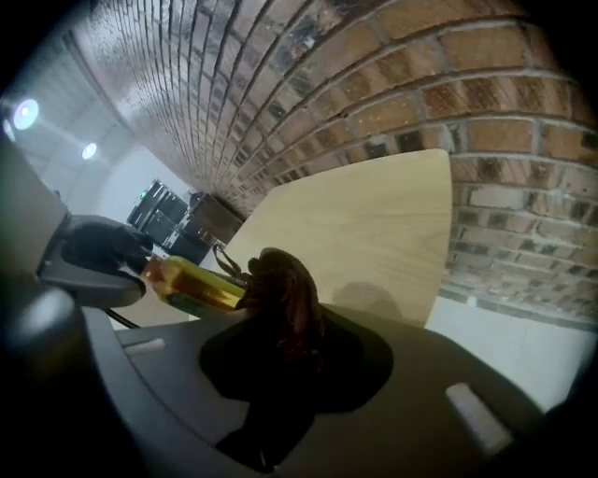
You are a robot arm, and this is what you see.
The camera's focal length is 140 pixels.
Q1. How far from the camera would you say the counter located at (x=364, y=219) is?
A1. Approximately 18.2 centimetres.

Q2. Looking at this photo, what's the depth of the surface at (x=423, y=261)?
A2. Approximately 10.4 centimetres.

Q3. closer one? the surface at (x=404, y=136) / the bunched brown cloth located at (x=281, y=285)
A3. The bunched brown cloth located at (x=281, y=285).

Q4. Compare the depth of the surface at (x=385, y=132) and the surface at (x=292, y=191); which is closer to the camera?
A4. The surface at (x=385, y=132).

